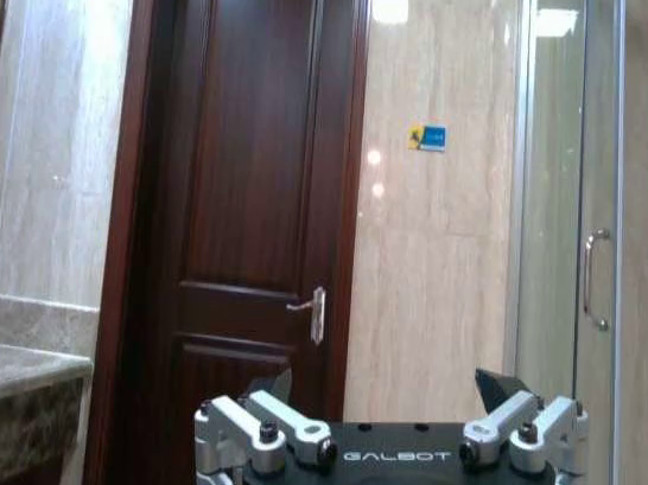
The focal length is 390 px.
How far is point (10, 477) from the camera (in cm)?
97.6
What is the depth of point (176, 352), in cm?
130.9
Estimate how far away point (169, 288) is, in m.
1.33
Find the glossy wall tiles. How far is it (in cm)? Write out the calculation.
Pixel: (391, 11)
Endpoints: (361, 186), (509, 195)
Size in the image = sqrt((509 - 361)^2 + (195 - 186)^2) = 148 px
True size ≈ 46.4 cm
Distance = focal length * true size / size in the image = 390 * 46.4 / 148 = 122.3 cm
